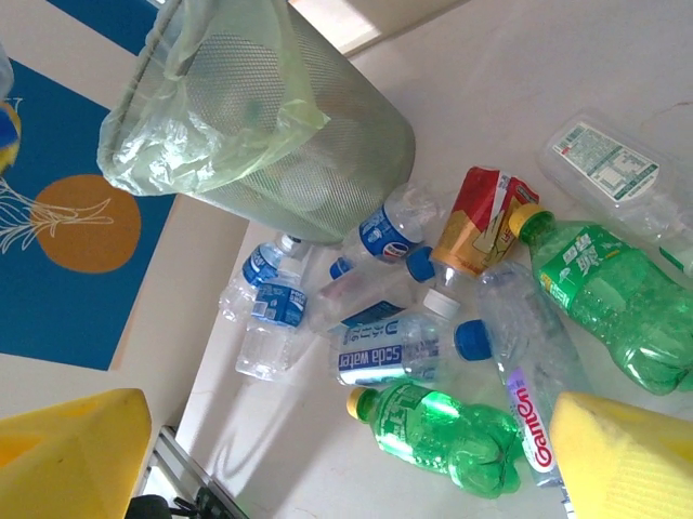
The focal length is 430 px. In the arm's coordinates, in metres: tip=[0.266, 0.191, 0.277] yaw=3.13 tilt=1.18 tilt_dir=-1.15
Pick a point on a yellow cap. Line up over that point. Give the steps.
Yellow cap: pixel (525, 211)
Where the gripper would land: (661, 474)
Error right in the picture ≈ -0.025 m
Error up in the picture ≈ 0.186 m
Picture right, in the arm's axes = (cos(yaw), sin(yaw)) = (cos(3.13), sin(3.13)) = (-1.000, 0.012)
Picture up, in the arm's axes = (-sin(yaw), cos(yaw)) = (-0.012, -1.000)
Move = error right × picture right + error up × picture up = -0.025 × (-1.000, 0.012) + 0.186 × (-0.012, -1.000) = (0.023, -0.186) m
Target = tip + move = (0.266, 0.191) + (0.023, -0.186) = (0.289, 0.005) m
Length of the move = √(0.023² + (-0.186)²) = 0.187 m
Lined up before the move (within 0.02 m)? 0.187 ≥ 0.02, so no
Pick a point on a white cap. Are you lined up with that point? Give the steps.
White cap: pixel (436, 302)
Where the gripper would land: (661, 474)
Error right in the picture ≈ -0.119 m
Error up in the picture ≈ 0.139 m
Picture right, in the arm's axes = (cos(yaw), sin(yaw)) = (cos(3.13), sin(3.13)) = (-1.000, 0.012)
Picture up, in the arm's axes = (-sin(yaw), cos(yaw)) = (-0.012, -1.000)
Move = error right × picture right + error up × picture up = -0.119 × (-1.000, 0.012) + 0.139 × (-0.012, -1.000) = (0.117, -0.140) m
Target = tip + move = (0.266, 0.191) + (0.117, -0.140) = (0.383, 0.051) m
Length of the move = √(0.117² + (-0.140)²) = 0.182 m
Lined up (within 0.02 m)? 0.182 ≥ 0.02, so no
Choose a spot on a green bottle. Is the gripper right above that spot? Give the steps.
Green bottle: pixel (602, 280)
Where the gripper would land: (661, 474)
Error right in the picture ≈ 0.015 m (as if seen from straight overhead; perspective puts the point's pixel left of the landing spot)
Error up in the picture ≈ 0.104 m
Picture right, in the arm's axes = (cos(yaw), sin(yaw)) = (cos(3.13), sin(3.13)) = (-1.000, 0.012)
Picture up, in the arm's axes = (-sin(yaw), cos(yaw)) = (-0.012, -1.000)
Move = error right × picture right + error up × picture up = 0.015 × (-1.000, 0.012) + 0.104 × (-0.012, -1.000) = (-0.016, -0.104) m
Target = tip + move = (0.266, 0.191) + (-0.016, -0.104) = (0.250, 0.087) m
Length of the move = √((-0.016)² + (-0.104)²) = 0.105 m
Lined up (within 0.02 m)? 0.105 ≥ 0.02, so no
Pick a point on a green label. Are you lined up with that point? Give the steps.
Green label: pixel (566, 273)
Where the gripper would land: (661, 474)
Error right in the picture ≈ -0.003 m
Error up in the picture ≈ 0.116 m
Picture right, in the arm's axes = (cos(yaw), sin(yaw)) = (cos(3.13), sin(3.13)) = (-1.000, 0.012)
Picture up, in the arm's axes = (-sin(yaw), cos(yaw)) = (-0.012, -1.000)
Move = error right × picture right + error up × picture up = -0.003 × (-1.000, 0.012) + 0.116 × (-0.012, -1.000) = (0.002, -0.116) m
Target = tip + move = (0.266, 0.191) + (0.002, -0.116) = (0.268, 0.075) m
Length of the move = √(0.002² + (-0.116)²) = 0.116 m
Lined up (within 0.02 m)? 0.116 ≥ 0.02, so no
